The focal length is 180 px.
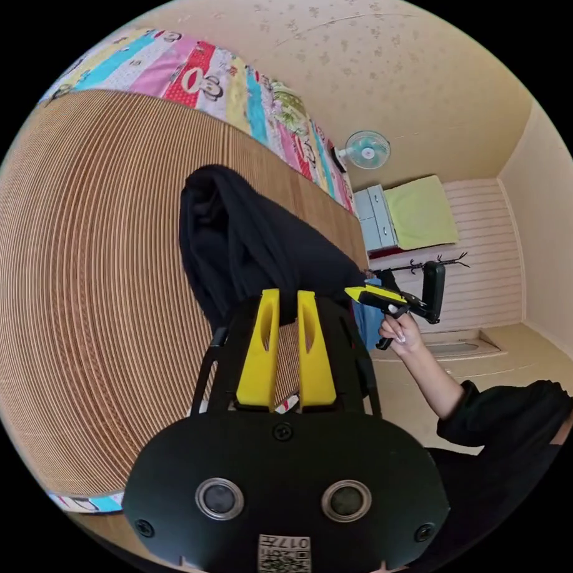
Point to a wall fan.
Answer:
(367, 150)

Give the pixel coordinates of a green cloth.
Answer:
(420, 214)

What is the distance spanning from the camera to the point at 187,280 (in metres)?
0.24

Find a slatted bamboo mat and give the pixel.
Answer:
[89, 288]

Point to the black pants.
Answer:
(245, 251)

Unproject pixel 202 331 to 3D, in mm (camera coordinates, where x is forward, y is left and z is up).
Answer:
(248, 129, -68)

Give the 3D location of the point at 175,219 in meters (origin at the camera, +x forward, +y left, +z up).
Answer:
(0.235, 0.173, 0.106)

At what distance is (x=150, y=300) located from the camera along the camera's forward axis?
0.20 metres

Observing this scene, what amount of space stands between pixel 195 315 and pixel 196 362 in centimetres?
7.1

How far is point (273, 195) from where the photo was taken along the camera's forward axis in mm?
484

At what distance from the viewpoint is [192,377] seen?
217mm

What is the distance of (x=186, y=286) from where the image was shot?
0.24 metres

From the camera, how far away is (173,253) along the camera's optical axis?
0.23 meters

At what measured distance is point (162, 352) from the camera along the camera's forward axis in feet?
0.64

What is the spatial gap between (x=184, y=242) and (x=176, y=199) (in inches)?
3.32

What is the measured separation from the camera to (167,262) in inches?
8.69
